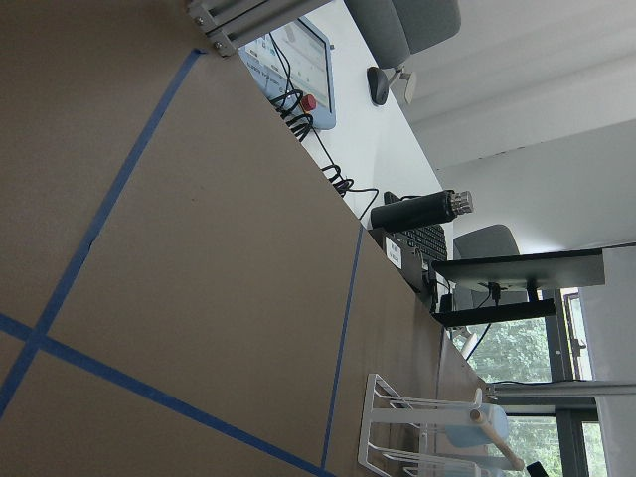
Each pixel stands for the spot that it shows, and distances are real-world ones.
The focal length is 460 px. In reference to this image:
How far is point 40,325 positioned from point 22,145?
131mm

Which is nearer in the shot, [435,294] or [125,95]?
[125,95]

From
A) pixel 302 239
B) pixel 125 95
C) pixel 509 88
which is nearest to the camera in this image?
pixel 125 95

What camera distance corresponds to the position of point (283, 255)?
0.588 metres

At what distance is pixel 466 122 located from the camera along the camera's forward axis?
2421mm

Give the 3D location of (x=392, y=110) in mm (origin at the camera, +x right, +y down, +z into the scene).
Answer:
(216, -383, 1355)

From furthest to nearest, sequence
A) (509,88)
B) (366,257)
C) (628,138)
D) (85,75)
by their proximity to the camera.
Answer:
(509,88), (628,138), (366,257), (85,75)

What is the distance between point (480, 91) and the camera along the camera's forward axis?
237.5cm

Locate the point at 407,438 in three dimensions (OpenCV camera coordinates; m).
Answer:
(0.156, 0.346, 0.808)

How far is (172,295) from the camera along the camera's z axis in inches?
16.78

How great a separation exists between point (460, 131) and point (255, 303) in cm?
215.4

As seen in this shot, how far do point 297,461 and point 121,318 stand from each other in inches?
11.25

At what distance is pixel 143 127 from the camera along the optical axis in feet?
1.417

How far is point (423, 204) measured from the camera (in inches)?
40.49

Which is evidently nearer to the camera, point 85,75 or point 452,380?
point 85,75

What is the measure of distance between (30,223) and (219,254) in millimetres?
189

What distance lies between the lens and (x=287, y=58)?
32.94 inches

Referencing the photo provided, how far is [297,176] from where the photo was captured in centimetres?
64.9

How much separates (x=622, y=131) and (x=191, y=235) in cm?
215.9

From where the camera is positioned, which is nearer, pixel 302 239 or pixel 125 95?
pixel 125 95

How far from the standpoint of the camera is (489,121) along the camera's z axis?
2347mm

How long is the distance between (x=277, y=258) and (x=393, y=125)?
2.905 feet

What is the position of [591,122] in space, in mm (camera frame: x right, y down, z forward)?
(1208, -524, 2036)
